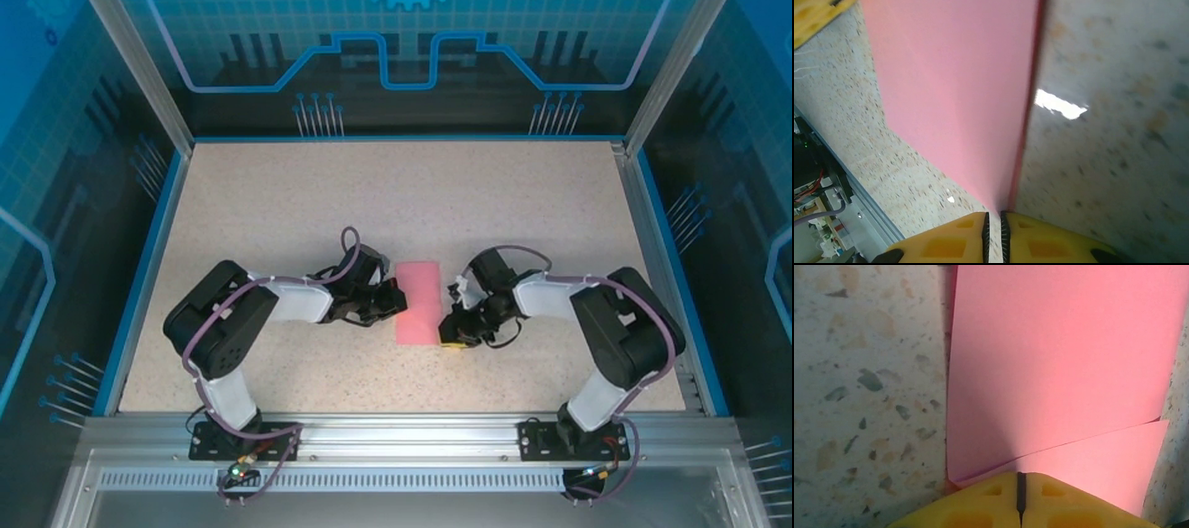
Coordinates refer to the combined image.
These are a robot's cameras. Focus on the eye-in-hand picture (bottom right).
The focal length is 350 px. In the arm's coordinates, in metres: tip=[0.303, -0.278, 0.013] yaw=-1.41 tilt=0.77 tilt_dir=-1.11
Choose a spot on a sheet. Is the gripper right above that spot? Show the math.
Sheet: at (1081, 309)
Spot straight below the gripper: (1015, 486)
Error right in the picture ≈ 0.022 m
Error up in the picture ≈ 0.046 m
Picture right, in the arm's axes = (cos(yaw), sin(yaw)) = (cos(-1.41), sin(-1.41)) = (0.160, -0.987)
Picture up, in the arm's axes = (-sin(yaw), cos(yaw)) = (0.987, 0.160)
Move = error right * picture right + error up * picture up = 0.022 * (0.160, -0.987) + 0.046 * (0.987, 0.160) = (0.049, -0.014) m
Goal = tip + move = (0.303, -0.278) + (0.049, -0.014) = (0.352, -0.292) m
Distance to move = sqrt(0.049^2 + (-0.014)^2) = 0.051 m
Lined up (within 0.02 m)? 0.051 >= 0.02, so no
